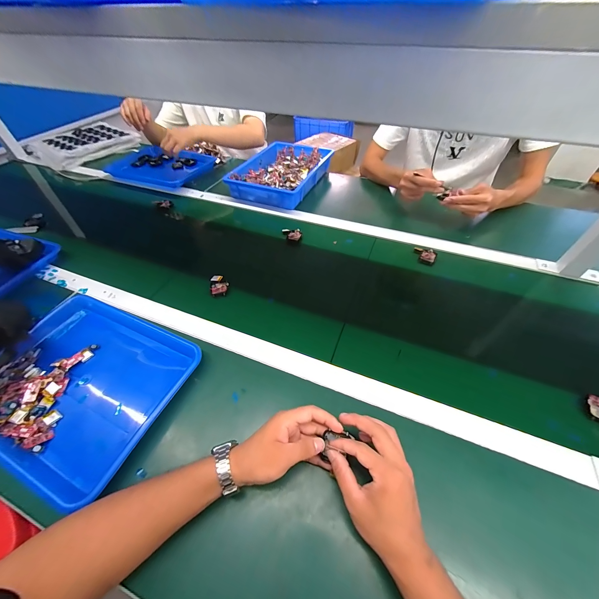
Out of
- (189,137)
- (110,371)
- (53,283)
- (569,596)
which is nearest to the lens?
(569,596)

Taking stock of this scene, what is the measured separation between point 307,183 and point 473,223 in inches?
19.61

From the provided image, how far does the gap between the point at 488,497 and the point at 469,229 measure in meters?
0.663

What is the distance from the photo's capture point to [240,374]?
0.434 metres

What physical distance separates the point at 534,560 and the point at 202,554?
1.242 ft

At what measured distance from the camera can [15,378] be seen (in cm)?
42.5

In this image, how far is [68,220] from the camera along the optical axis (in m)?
1.174

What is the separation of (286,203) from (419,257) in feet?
1.262

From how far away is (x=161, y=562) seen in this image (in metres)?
0.290

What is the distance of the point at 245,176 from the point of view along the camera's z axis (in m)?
0.823

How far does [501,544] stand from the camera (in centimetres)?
30.4

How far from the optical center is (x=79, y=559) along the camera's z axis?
25.8cm

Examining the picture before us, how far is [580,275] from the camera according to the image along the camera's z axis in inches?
21.96

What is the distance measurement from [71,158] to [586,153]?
9.461 ft

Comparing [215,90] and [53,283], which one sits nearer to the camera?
[215,90]

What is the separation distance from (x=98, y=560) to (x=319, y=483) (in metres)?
0.244

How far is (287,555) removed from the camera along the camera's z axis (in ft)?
1.006

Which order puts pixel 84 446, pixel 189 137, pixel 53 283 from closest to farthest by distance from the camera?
1. pixel 84 446
2. pixel 53 283
3. pixel 189 137

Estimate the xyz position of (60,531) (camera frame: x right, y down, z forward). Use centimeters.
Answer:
(-24.7, 24.0, 26.9)

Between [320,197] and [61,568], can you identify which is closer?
[61,568]

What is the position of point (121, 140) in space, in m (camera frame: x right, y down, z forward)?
(-0.701, -0.626, 1.026)

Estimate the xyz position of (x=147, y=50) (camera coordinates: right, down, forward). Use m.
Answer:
(-0.118, -0.193, 0.201)

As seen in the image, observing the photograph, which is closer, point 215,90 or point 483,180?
point 215,90
